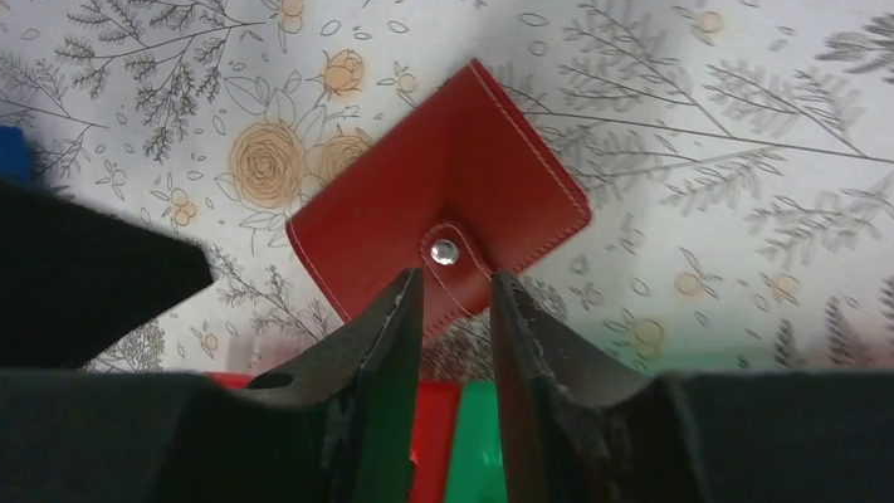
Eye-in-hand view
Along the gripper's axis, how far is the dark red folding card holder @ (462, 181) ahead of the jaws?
5.8 cm along the approach axis.

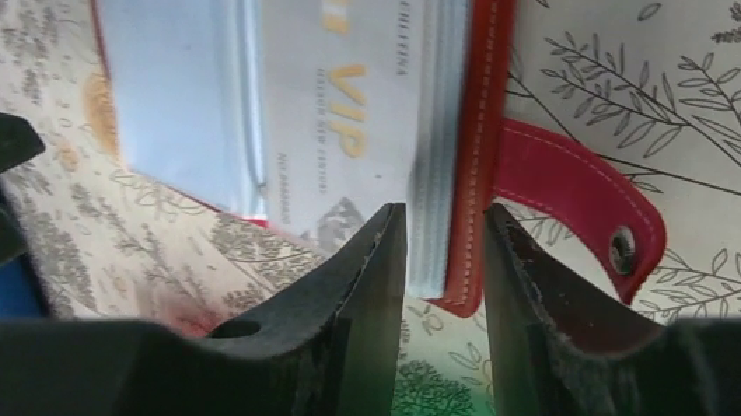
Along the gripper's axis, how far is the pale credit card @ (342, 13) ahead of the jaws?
4.0 cm along the approach axis.

